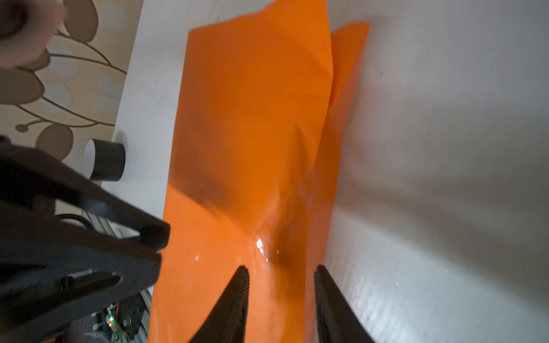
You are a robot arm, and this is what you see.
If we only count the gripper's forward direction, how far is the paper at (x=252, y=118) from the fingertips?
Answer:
About 6.5 centimeters along the axis.
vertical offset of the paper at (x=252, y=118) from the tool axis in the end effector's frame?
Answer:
Go 5.8 centimeters up.
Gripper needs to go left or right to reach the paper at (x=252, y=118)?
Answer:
Left!
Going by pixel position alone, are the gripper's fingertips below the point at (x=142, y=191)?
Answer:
Yes.
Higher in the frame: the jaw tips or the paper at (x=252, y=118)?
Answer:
The paper at (x=252, y=118) is higher in the frame.
